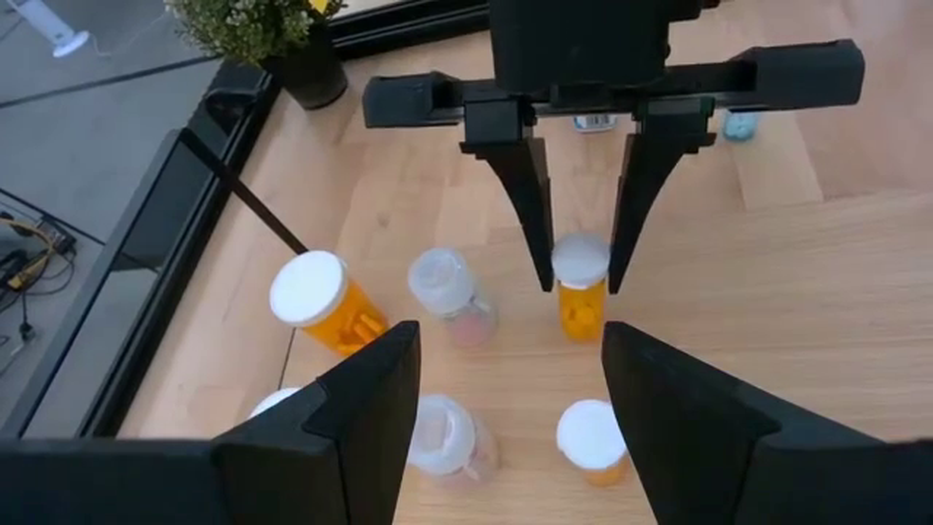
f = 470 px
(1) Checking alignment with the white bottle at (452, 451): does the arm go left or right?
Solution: Left.
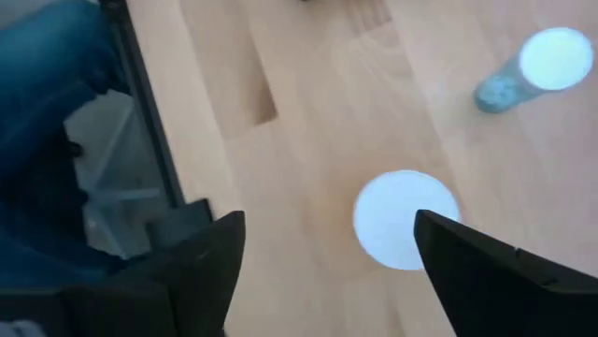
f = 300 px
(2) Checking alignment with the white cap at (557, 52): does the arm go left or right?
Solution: Right.
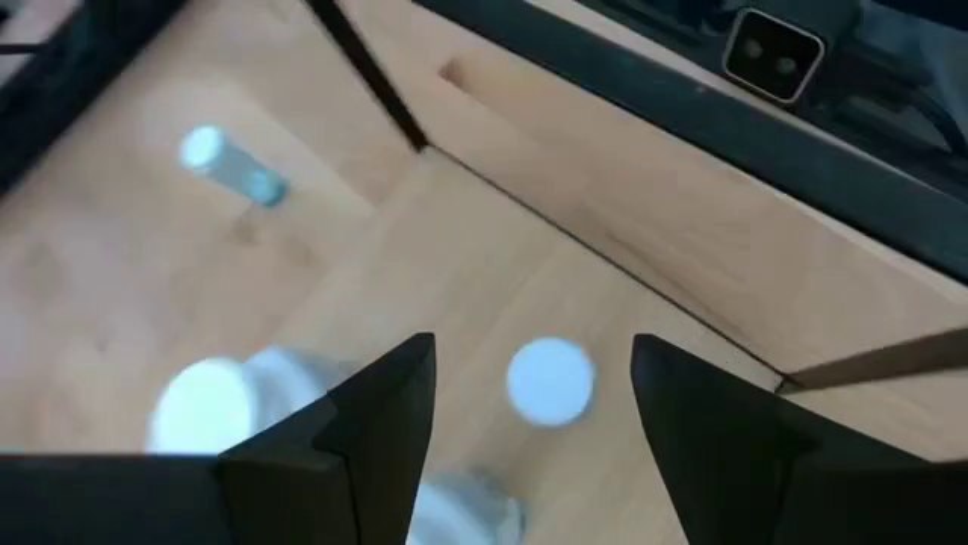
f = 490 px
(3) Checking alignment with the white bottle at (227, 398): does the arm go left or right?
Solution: Left.
